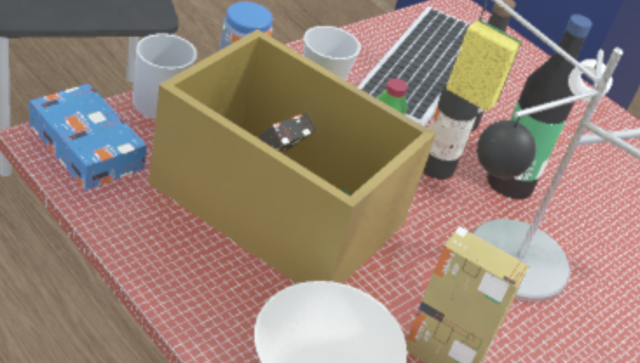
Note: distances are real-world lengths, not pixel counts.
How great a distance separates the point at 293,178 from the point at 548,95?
1.343ft

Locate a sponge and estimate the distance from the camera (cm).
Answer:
(483, 65), 114.0 cm

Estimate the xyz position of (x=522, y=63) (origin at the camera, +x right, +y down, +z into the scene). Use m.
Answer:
(0.376, -0.219, 1.700)

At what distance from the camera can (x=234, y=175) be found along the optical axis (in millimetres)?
1164

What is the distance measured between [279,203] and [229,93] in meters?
0.238

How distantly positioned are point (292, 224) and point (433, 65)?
57.6 centimetres

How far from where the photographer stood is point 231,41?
136.9 cm

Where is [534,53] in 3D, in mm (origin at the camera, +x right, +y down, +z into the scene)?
(408, -244, 1737)

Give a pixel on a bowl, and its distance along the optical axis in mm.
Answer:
(330, 344), 1128 mm

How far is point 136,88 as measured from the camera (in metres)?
1.366

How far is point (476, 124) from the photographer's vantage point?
1.509 meters

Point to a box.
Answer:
[88,136]

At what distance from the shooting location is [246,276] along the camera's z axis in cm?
118.8

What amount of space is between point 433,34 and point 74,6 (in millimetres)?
976

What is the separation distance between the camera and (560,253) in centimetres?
131.2

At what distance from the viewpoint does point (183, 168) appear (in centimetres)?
121.7

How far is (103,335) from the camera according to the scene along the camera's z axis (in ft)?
6.926
